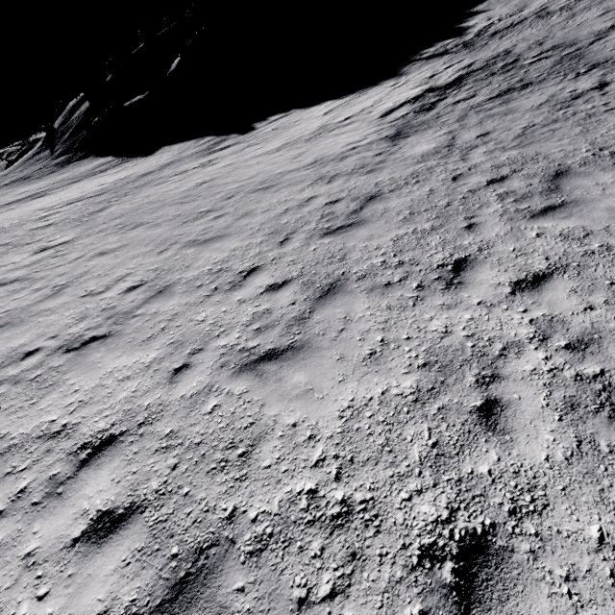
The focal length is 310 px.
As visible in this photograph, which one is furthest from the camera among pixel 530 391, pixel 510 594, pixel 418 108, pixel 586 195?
pixel 418 108

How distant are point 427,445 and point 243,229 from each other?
7.74m

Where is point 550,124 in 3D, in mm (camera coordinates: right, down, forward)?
(7286, -5497, 9234)

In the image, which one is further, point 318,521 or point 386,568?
point 318,521

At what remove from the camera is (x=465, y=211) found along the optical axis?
654cm

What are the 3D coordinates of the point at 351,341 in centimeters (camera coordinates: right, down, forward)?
(62, 48, 437)

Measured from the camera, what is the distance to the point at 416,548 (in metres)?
2.35

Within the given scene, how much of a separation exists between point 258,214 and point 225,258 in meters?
2.67

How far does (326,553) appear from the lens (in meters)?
2.46

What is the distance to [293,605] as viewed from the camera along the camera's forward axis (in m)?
2.25

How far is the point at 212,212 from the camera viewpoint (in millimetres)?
11133

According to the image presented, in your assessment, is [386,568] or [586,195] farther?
[586,195]

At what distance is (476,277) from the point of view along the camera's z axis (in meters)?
4.83

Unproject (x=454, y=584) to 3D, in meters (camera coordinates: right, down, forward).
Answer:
(1.02, 1.93, 2.14)

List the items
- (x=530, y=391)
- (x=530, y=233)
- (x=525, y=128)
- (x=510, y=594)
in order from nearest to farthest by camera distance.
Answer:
(x=510, y=594), (x=530, y=391), (x=530, y=233), (x=525, y=128)

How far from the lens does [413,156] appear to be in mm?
10375

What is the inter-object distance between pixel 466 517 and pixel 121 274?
9.36 m

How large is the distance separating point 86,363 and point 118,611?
4.20 meters

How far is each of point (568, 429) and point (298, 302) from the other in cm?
388

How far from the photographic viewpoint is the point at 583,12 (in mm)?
17359

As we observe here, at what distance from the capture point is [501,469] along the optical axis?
265cm

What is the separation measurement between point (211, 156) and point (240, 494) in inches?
928

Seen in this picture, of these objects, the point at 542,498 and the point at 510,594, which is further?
the point at 542,498
